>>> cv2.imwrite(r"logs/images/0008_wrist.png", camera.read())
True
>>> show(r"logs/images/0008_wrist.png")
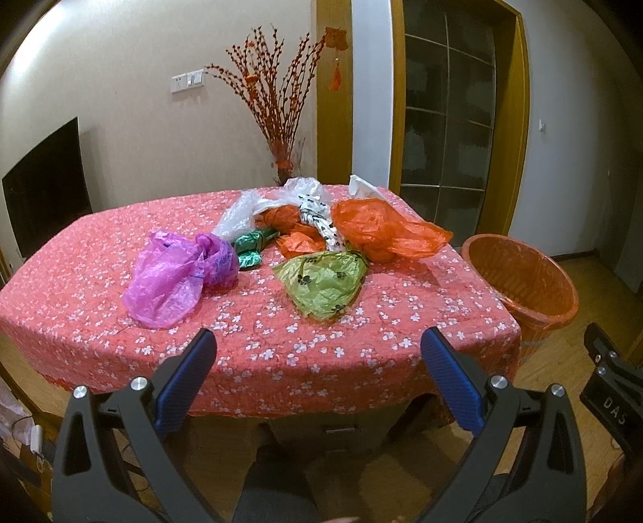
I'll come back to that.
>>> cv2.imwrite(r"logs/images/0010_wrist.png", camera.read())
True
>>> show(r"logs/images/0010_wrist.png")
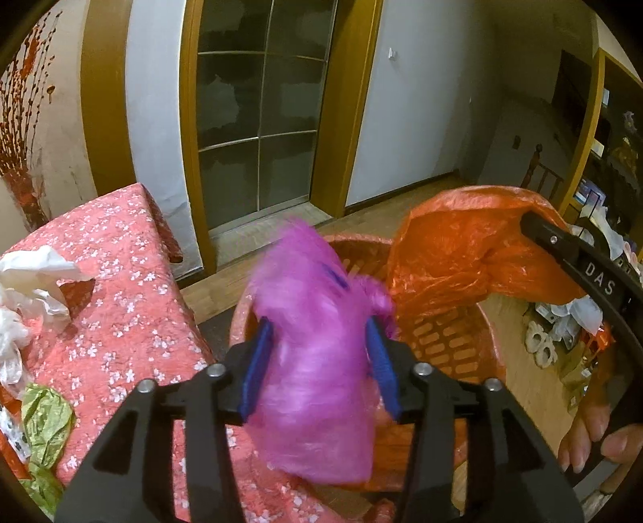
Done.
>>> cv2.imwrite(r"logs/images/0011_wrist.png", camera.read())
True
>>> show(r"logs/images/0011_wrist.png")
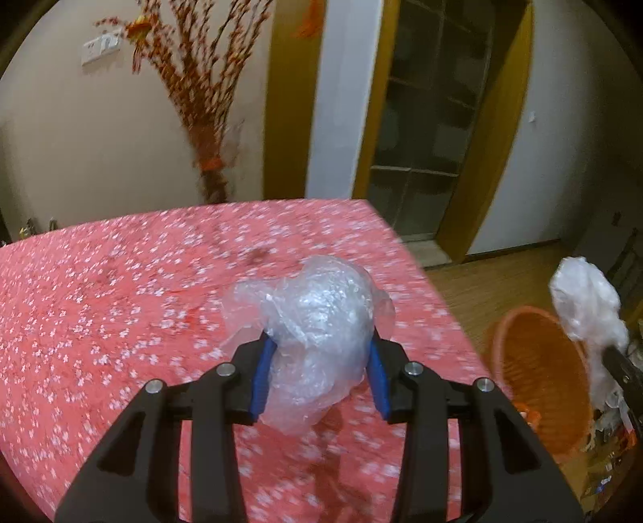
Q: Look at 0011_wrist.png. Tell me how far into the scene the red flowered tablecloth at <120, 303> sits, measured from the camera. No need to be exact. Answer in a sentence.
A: The camera is separated from the red flowered tablecloth at <120, 303> by 225 mm.
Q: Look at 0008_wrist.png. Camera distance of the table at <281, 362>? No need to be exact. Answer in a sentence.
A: Looking through the camera, the table at <281, 362> is about 204 mm away.
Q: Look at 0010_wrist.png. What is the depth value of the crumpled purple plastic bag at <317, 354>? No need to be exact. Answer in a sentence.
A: From where the picture was taken, the crumpled purple plastic bag at <317, 354> is about 104 mm away.
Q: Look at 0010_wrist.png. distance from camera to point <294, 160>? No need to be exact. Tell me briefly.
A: Measured from the camera, point <294, 160> is 1539 mm away.
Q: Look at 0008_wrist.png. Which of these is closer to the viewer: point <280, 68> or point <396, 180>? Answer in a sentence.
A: Of point <280, 68> and point <396, 180>, the lower depth value goes to point <280, 68>.
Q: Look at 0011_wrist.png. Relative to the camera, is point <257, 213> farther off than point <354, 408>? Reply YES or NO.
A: YES
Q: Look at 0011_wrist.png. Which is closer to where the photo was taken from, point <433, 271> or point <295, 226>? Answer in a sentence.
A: The nearer to the camera, of point <433, 271> and point <295, 226>, is point <295, 226>.
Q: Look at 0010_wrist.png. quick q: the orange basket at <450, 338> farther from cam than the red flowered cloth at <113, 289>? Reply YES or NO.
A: YES
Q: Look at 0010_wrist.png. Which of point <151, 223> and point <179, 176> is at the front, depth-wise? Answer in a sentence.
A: Weighing point <151, 223> against point <179, 176> for camera distance, the nearer is point <151, 223>.
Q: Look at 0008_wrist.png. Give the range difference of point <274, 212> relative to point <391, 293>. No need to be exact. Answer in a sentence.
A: From the viewpoint, point <274, 212> is farther than point <391, 293> by approximately 99 mm.
